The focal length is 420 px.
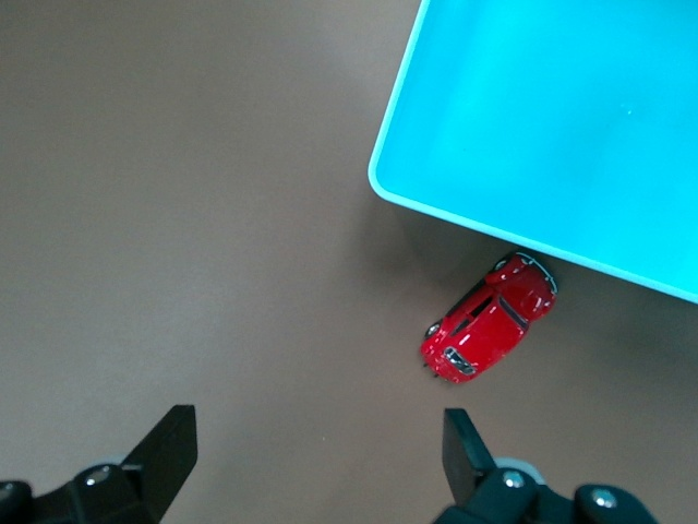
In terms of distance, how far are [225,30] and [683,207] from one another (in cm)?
35.8

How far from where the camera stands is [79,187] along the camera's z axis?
313 millimetres

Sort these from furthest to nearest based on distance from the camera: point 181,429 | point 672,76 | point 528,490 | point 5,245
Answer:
1. point 5,245
2. point 672,76
3. point 181,429
4. point 528,490

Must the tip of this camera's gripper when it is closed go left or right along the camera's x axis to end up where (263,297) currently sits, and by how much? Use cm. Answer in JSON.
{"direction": "left", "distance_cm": 5.6}

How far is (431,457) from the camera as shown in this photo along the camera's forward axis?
13.17 inches

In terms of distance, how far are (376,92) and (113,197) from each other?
209 mm

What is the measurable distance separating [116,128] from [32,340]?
0.178m

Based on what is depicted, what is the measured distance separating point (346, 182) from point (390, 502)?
256mm

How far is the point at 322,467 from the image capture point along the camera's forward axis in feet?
1.102

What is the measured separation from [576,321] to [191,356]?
0.978 feet

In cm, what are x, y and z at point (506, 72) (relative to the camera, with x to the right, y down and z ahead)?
(11.1, -13.6, 29.9)

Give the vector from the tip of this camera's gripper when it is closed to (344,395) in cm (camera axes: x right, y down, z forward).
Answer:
(0.5, 4.3, 16.5)

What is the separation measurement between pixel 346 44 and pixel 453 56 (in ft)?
0.251

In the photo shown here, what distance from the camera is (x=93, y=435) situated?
335mm

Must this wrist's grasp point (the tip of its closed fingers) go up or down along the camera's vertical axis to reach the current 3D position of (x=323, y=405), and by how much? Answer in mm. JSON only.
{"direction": "down", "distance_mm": 51}

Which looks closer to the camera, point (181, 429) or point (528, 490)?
point (528, 490)

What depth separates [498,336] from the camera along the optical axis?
29.0 centimetres

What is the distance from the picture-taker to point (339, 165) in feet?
1.015

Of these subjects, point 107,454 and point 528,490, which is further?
point 107,454

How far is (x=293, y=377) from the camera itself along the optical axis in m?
0.328

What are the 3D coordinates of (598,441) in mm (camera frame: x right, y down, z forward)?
(196, 141, 332)

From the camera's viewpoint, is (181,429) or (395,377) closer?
(181,429)

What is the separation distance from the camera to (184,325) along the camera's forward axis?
1.063 ft

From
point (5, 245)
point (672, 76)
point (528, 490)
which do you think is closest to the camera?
point (528, 490)

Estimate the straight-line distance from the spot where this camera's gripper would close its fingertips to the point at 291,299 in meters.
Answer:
0.164

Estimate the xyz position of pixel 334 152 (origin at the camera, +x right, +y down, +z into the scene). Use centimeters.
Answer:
(-1.3, -8.1, 30.8)

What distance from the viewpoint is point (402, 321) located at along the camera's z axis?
32.3 cm
